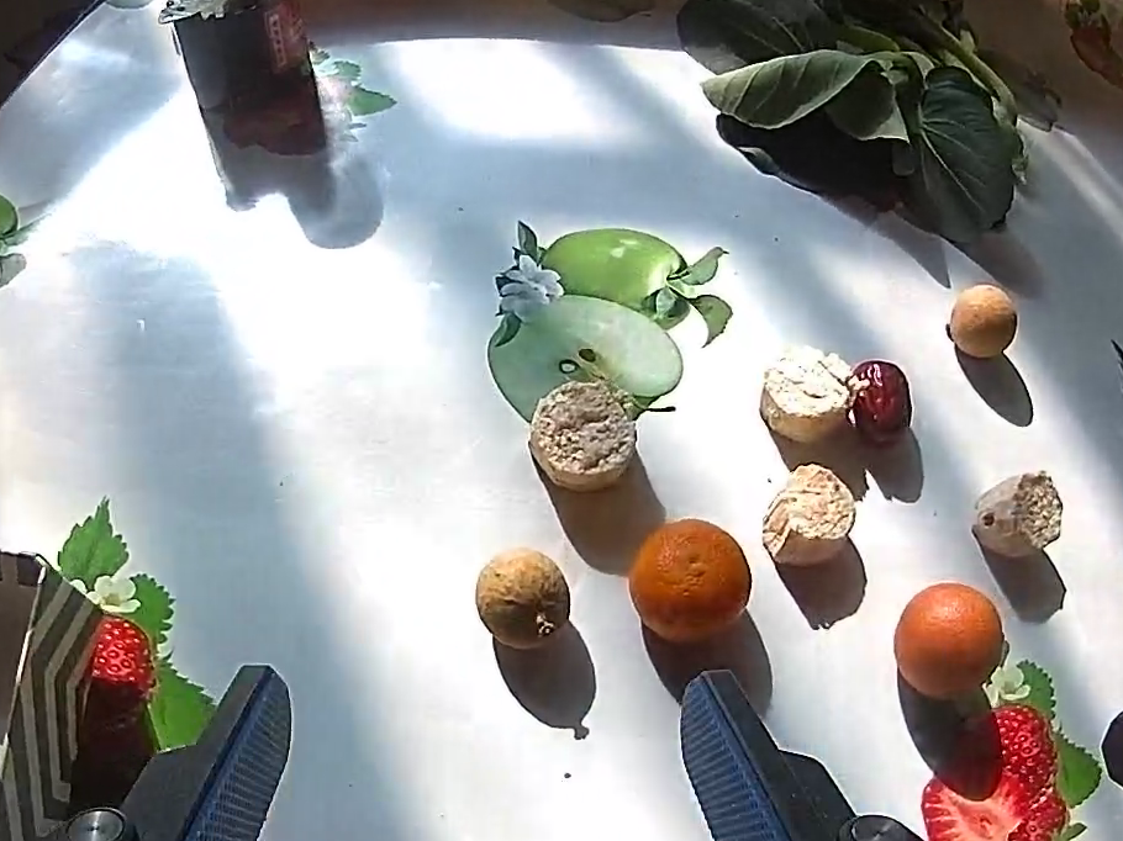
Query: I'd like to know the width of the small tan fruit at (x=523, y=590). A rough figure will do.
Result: ~2 centimeters
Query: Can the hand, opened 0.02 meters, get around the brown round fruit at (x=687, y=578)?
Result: nope
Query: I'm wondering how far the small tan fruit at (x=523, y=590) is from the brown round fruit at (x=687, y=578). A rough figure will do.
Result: ~4 centimeters
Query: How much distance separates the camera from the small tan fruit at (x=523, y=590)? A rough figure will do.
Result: ~18 centimeters
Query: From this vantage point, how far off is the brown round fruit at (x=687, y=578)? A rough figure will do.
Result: ~18 centimeters
